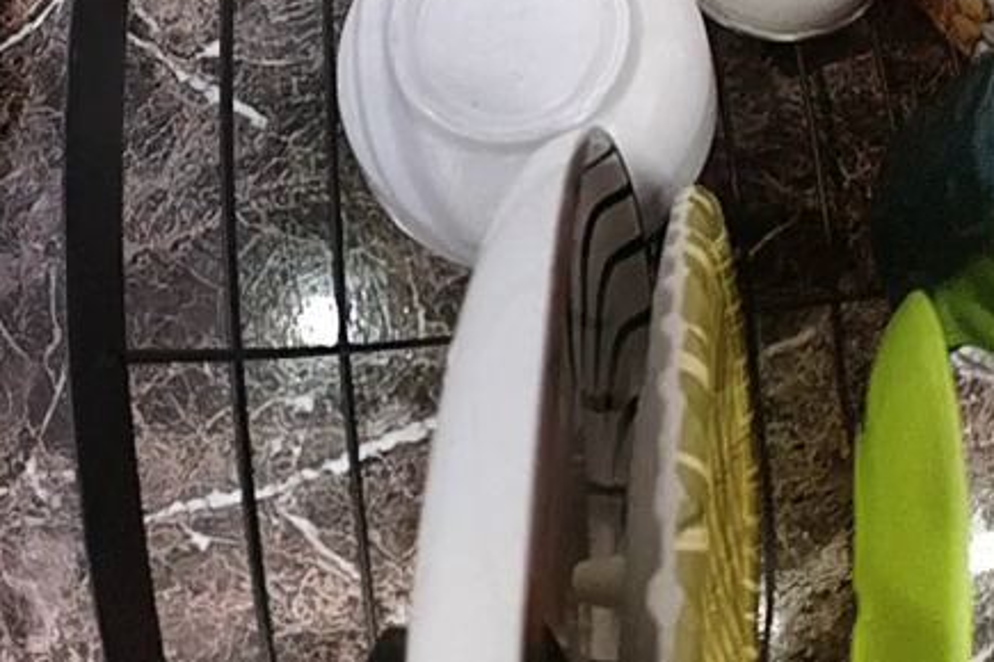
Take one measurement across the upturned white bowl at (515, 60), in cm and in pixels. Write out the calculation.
Actual span ≈ 9.2 cm
Edges: (343, 120), (699, 17)
Span in the image = √((699 - 343)² + (120 - 17)²) = 371 px
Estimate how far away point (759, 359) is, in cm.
23.0
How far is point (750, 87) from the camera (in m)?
0.239
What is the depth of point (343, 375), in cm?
26.2
